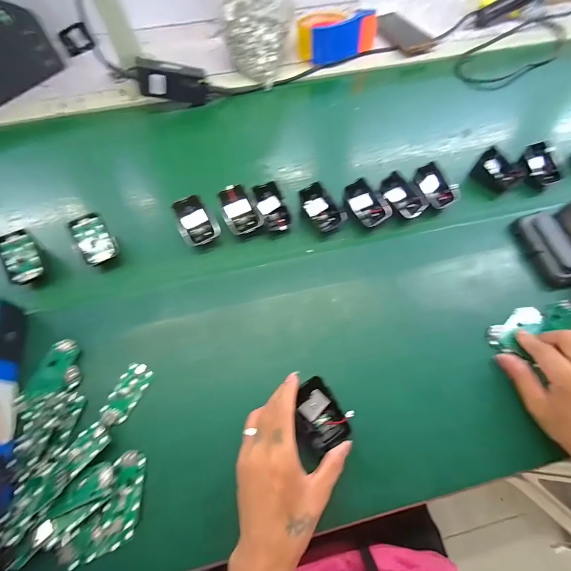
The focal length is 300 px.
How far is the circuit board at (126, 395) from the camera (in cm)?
32.9
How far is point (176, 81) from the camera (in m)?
0.51
